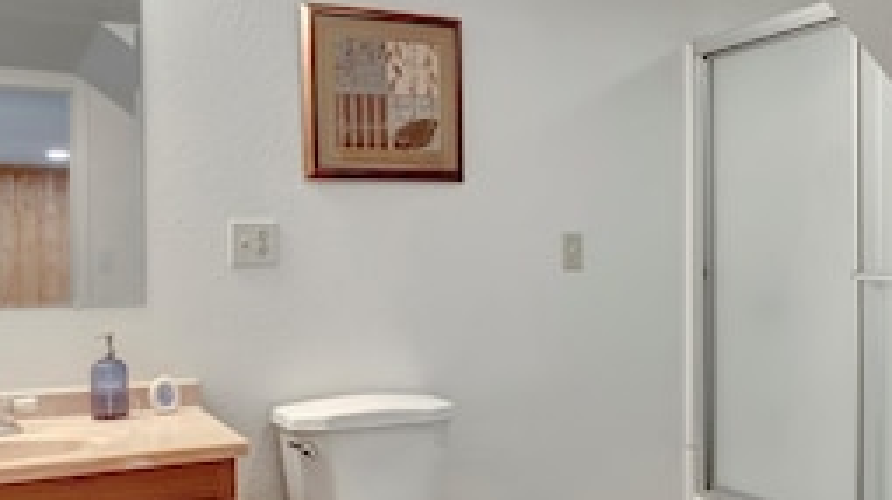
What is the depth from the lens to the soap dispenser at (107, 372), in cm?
233.5
